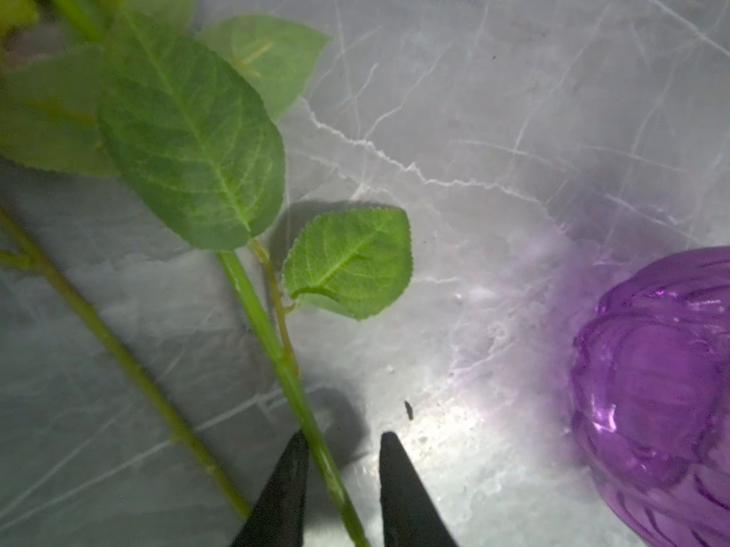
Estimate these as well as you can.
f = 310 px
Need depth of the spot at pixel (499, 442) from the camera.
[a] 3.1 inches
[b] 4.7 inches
[b] 4.7 inches
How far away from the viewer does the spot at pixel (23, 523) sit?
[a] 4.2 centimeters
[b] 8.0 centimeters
[b] 8.0 centimeters
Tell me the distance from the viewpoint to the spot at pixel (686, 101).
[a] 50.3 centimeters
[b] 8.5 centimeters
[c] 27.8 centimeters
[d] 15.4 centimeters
[d] 15.4 centimeters
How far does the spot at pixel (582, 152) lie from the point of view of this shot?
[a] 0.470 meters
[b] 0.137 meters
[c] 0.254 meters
[b] 0.137 meters
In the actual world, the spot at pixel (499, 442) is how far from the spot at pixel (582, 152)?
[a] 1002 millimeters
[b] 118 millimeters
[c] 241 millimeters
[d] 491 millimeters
[b] 118 millimeters
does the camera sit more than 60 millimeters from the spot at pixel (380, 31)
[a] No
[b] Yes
[b] Yes
